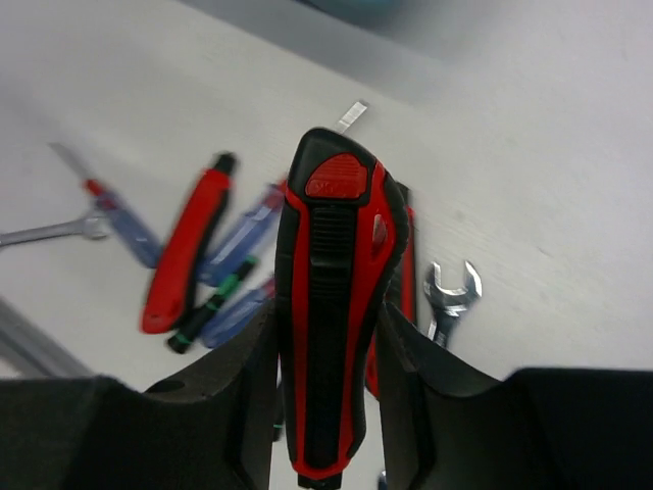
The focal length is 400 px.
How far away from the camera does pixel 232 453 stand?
0.235ft

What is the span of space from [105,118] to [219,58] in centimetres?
12.1

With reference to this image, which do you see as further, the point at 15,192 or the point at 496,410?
the point at 15,192

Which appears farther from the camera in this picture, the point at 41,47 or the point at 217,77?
the point at 41,47

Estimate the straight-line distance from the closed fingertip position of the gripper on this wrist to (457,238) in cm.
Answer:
17.1

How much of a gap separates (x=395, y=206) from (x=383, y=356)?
0.142ft

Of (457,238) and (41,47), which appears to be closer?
(457,238)

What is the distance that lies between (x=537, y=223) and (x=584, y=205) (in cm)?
3.3

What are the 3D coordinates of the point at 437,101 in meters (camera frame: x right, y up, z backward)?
(0.080, 0.110, -0.301)

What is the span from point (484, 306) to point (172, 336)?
238mm

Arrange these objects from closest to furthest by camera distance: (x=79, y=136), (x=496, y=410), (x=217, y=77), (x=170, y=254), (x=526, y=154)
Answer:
(x=496, y=410), (x=526, y=154), (x=170, y=254), (x=217, y=77), (x=79, y=136)

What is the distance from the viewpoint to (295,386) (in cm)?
13.5

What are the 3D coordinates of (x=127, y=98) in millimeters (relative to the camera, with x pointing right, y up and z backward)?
(-186, 135, -361)

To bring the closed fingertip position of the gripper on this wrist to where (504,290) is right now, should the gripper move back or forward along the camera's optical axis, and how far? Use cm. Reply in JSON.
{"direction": "forward", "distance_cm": 13.1}

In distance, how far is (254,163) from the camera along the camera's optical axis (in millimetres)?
328

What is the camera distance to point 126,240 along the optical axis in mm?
338

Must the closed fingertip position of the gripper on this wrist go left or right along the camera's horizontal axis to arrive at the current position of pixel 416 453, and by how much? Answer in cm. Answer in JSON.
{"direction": "right", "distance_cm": 1.6}

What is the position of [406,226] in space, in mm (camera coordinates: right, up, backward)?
(23, 7, -123)

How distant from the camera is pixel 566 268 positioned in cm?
27.2

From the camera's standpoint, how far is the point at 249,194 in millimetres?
327

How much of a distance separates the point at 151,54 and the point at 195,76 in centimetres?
5.2

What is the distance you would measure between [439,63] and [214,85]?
18.6cm

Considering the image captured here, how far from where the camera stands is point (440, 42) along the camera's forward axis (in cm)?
30.4

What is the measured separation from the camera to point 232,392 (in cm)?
7.2

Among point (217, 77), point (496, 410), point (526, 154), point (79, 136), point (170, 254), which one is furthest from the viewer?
point (79, 136)

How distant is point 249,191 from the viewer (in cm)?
32.7

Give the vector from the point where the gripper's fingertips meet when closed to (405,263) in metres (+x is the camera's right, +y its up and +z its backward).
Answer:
(0.054, 0.012, -0.132)
